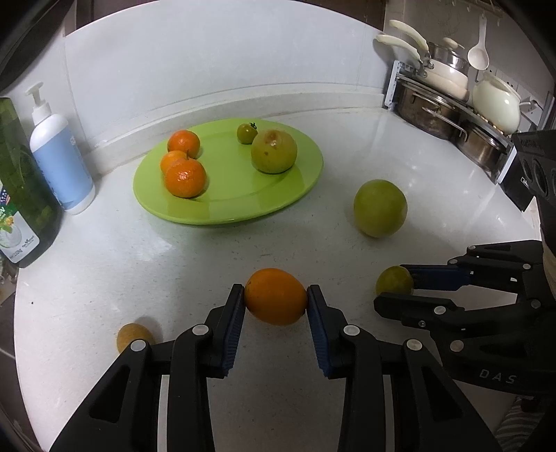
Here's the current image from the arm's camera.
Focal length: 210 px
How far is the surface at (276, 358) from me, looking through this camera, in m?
About 0.116m.
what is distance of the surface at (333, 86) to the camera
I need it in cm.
About 38.8cm.
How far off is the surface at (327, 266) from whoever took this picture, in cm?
About 16.1cm.
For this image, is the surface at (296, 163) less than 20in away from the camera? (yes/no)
Yes.
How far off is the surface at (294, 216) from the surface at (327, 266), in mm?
About 57mm.
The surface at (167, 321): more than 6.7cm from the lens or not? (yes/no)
Yes.
